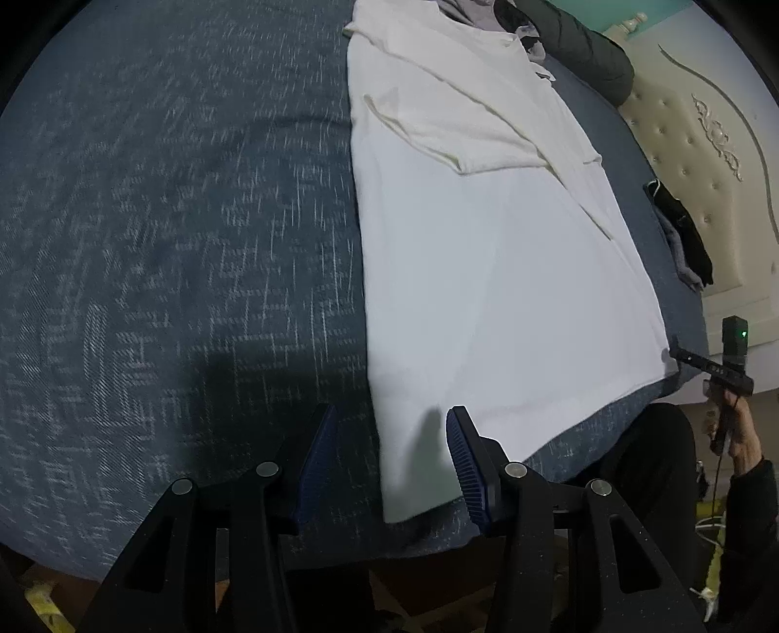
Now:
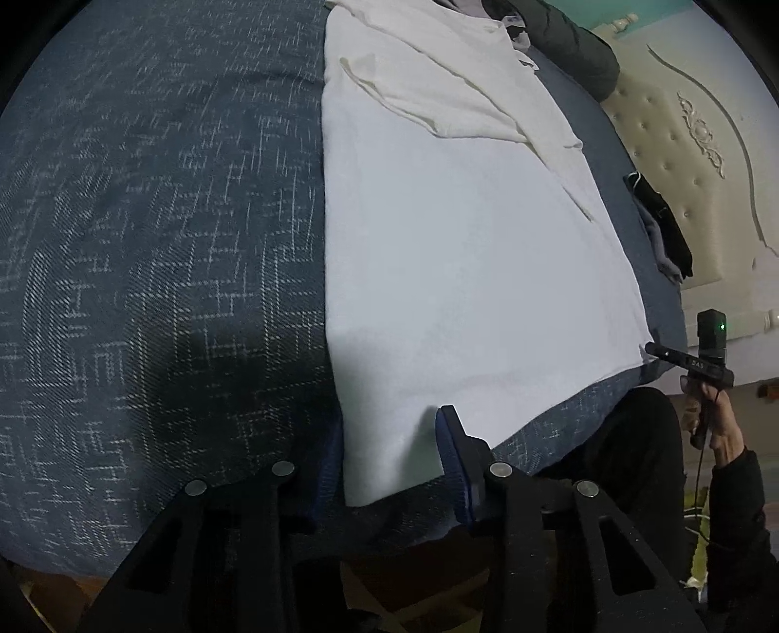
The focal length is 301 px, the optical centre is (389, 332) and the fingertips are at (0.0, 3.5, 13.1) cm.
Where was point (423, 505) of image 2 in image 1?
[447, 518]
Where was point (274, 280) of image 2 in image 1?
[322, 331]
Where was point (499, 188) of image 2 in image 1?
[521, 220]
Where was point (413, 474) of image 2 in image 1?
[443, 492]
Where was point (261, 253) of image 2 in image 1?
[309, 308]
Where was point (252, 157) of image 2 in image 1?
[291, 211]
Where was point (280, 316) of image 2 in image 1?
[328, 362]
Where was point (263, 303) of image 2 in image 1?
[313, 352]
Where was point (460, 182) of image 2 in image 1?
[484, 220]
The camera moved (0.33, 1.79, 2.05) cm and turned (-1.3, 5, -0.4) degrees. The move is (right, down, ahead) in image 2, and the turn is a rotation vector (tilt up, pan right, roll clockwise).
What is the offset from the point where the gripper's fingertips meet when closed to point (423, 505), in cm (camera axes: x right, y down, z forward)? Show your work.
Same point in image 1: (447, 518)
Lens distortion: too large to triangulate
Depth by eye ≈ 13.0 cm
Right of the camera ≈ 1.7 cm
Down from the camera ≈ 8.6 cm
From the fingertips = (right, down, depth) − fingertips = (1.7, 8.6, 13.0) − (0.0, 3.5, 13.1) = (1.7, 5.1, -0.1) cm
Would the fingertips close on that exact spot? no
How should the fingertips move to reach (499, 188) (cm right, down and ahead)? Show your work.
Same point in image 1: (521, 220)
Lens distortion: too large to triangulate
Depth by eye ≈ 21.2 cm
Right of the camera ≈ 9.0 cm
Down from the camera ≈ -11.7 cm
From the fingertips = (right, down, depth) − fingertips = (9.0, -11.7, 21.2) − (0.0, 3.5, 13.1) = (9.0, -15.2, 8.1) cm
Would the fingertips close on that exact spot? no
